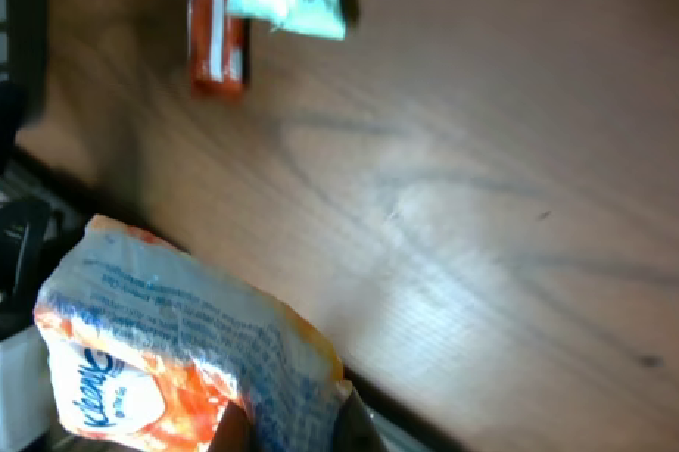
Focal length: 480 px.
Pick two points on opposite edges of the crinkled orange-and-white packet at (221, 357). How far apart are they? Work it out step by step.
Physical size ≈ 5.6 cm
Opposite edges: (36, 313), (336, 385)
Size in the image = √((336 - 36)² + (385 - 313)²) = 309 px
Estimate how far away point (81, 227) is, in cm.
50.0
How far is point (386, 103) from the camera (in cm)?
29.9
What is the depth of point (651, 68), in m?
0.223
